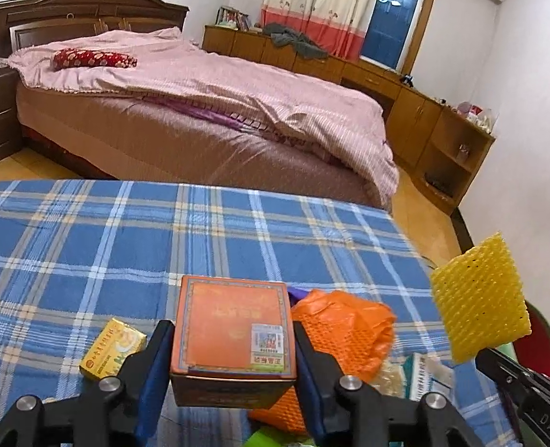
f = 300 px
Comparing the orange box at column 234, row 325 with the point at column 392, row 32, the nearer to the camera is the orange box at column 234, row 325.
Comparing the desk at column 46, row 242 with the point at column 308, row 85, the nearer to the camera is the desk at column 46, row 242.
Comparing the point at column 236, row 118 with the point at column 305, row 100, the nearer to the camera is the point at column 236, row 118.
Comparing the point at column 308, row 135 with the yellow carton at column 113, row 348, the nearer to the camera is the yellow carton at column 113, row 348.
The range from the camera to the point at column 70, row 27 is 134 centimeters.
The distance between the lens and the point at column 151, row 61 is 144 centimeters.
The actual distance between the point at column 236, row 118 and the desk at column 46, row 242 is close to 75 centimeters.
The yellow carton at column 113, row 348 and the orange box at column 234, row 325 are 10 centimeters apart.
